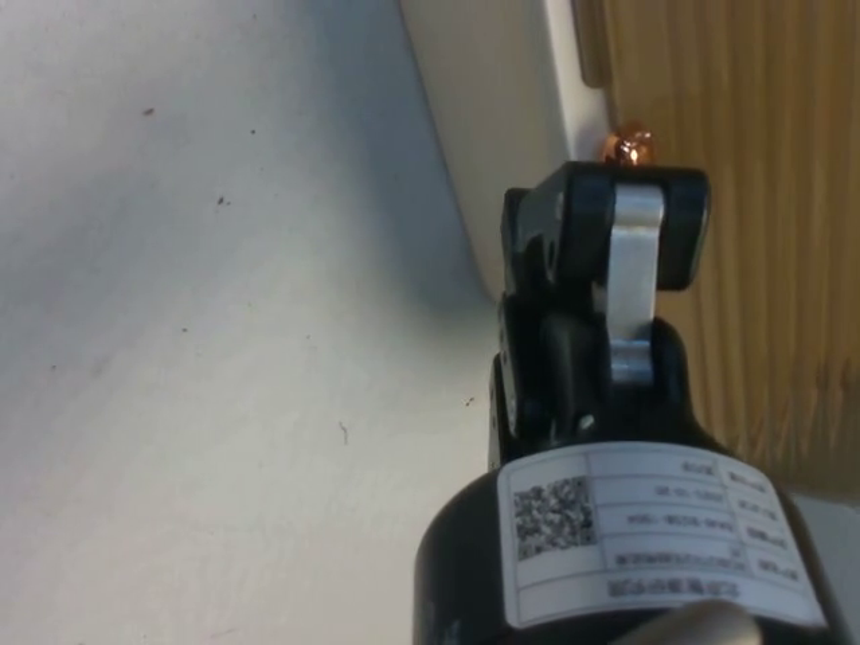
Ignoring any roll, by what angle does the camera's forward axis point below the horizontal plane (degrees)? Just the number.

50

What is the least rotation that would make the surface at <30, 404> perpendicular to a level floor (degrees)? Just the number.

90

